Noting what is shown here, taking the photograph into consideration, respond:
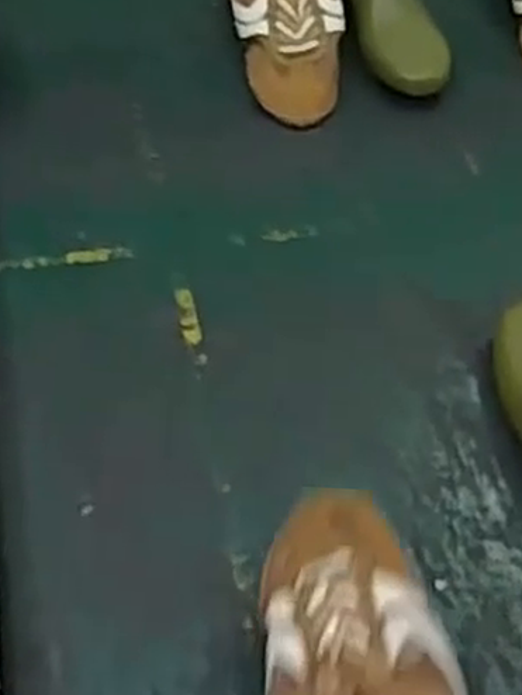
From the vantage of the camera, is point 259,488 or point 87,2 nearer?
point 259,488

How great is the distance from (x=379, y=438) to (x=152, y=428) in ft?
0.51

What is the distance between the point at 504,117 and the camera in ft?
2.99

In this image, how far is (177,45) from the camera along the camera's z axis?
0.93 metres

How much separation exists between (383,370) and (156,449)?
173 mm

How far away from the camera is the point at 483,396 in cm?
73.5

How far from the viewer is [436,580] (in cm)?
66.8

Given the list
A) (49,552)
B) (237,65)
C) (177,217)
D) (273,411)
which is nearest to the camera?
(49,552)

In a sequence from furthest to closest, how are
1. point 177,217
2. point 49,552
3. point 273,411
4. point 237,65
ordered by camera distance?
point 237,65 → point 177,217 → point 273,411 → point 49,552

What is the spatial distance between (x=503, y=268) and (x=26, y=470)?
39.1cm

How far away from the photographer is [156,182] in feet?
2.71

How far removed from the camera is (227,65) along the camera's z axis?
0.91 meters

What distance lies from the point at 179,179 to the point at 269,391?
0.669 feet

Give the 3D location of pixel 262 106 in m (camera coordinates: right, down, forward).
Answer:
(0.001, -0.207, 0.880)

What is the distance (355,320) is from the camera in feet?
2.54

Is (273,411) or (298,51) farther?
(298,51)

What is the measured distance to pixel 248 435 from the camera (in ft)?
2.34

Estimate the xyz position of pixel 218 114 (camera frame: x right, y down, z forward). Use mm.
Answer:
(-36, -198, 872)

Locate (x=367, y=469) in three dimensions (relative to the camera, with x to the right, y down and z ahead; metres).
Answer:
(0.072, 0.081, 0.707)

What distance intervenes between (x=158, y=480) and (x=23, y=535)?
0.09m

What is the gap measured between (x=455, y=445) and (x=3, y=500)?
30.2 centimetres

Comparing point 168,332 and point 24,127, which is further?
point 24,127

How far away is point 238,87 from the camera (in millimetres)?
894
